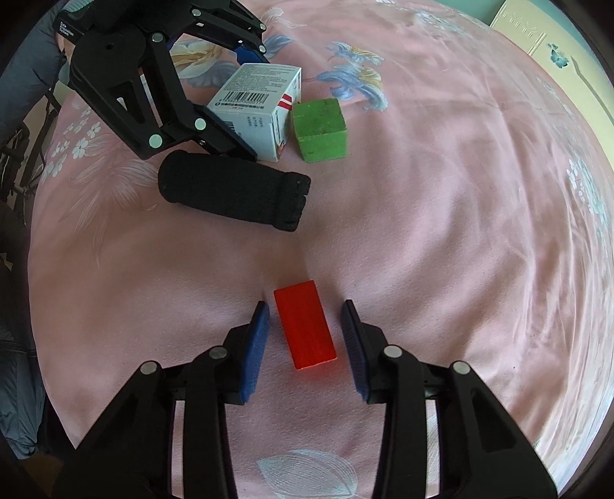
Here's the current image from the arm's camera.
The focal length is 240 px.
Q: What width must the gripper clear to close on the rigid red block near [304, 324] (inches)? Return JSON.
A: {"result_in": 0.8}
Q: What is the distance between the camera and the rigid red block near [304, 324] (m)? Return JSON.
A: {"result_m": 0.102}
